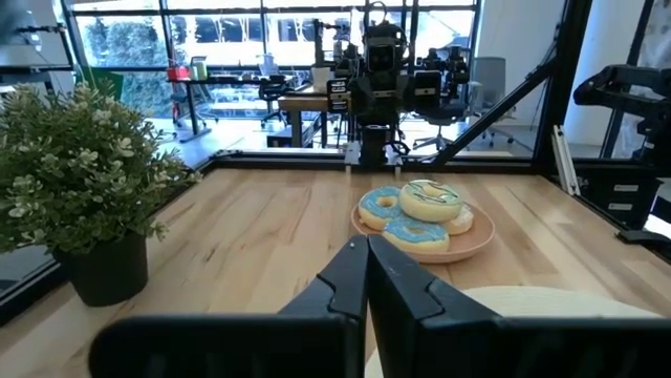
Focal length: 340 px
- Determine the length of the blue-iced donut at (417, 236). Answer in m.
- About 0.078 metres.
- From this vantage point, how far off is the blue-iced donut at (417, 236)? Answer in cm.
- About 40.7 centimetres.
